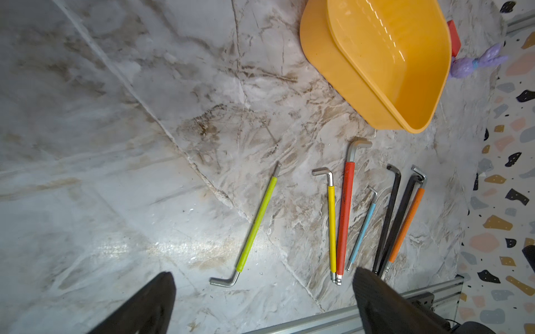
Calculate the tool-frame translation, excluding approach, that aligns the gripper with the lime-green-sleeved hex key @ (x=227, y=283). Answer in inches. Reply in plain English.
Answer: To line the gripper up with the lime-green-sleeved hex key @ (x=227, y=283) in its own frame, it should move 1.8in left and 5.3in down.
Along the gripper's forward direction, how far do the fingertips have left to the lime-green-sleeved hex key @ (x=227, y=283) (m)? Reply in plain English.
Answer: Moving straight along its axis, the tool tip reaches the level of the lime-green-sleeved hex key @ (x=227, y=283) after 0.091m.
